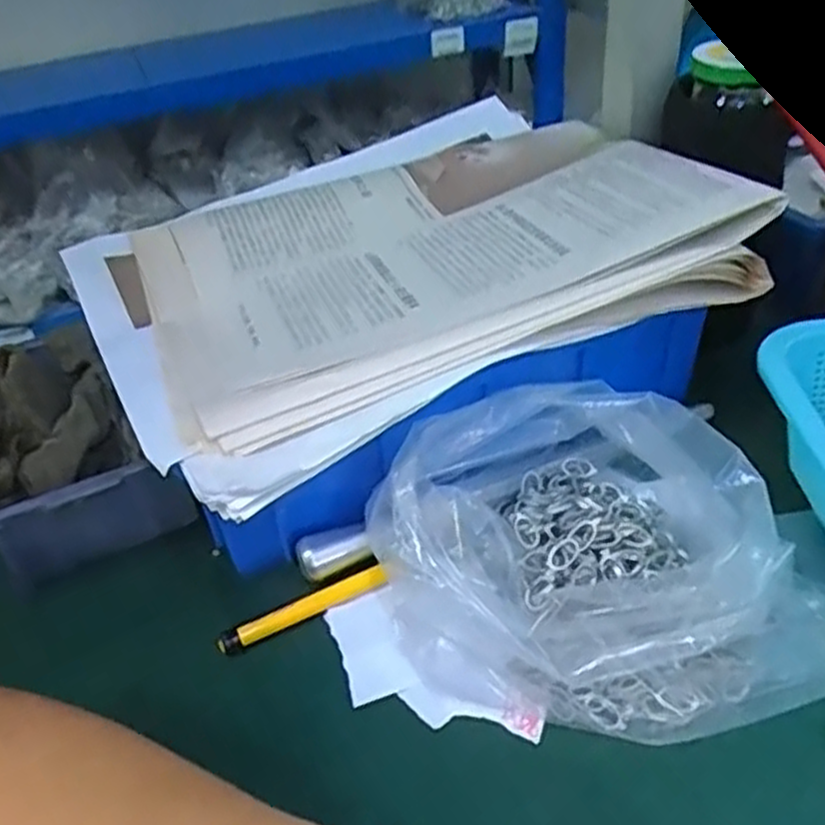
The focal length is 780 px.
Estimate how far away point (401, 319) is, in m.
0.38
